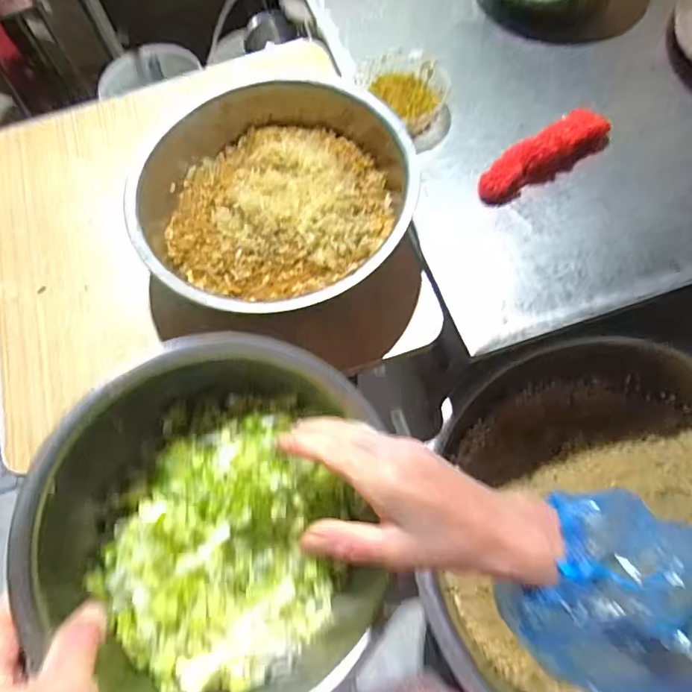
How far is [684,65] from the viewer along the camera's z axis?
798 millimetres

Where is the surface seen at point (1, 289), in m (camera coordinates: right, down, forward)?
(-0.498, -0.081, 0.732)

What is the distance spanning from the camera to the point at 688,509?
789mm

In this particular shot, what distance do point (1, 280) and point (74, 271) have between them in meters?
0.10

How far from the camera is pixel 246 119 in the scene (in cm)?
73.0

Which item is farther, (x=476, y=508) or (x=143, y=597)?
(x=143, y=597)

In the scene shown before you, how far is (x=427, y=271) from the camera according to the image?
2.266 feet

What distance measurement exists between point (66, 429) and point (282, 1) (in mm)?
1499

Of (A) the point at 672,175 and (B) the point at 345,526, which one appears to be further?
(A) the point at 672,175

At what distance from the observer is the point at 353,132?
2.461ft

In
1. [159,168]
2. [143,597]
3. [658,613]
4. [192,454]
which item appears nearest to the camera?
[658,613]

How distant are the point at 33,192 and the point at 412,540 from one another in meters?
0.81

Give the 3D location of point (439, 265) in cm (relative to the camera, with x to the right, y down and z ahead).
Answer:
(12.8, -10.9, 69.2)

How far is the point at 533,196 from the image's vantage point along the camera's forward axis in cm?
71.9

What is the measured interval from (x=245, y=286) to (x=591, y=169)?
514 millimetres

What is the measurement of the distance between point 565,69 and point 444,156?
26.7 cm

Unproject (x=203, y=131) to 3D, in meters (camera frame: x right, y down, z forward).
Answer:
(-0.199, -0.298, 0.706)

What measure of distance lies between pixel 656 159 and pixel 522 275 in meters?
0.26

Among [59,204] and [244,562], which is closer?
[244,562]

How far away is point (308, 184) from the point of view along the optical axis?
0.66m

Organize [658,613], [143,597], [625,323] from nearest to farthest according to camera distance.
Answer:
[658,613]
[143,597]
[625,323]

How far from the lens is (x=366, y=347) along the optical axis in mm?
673

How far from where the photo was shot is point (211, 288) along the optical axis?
64.0 centimetres
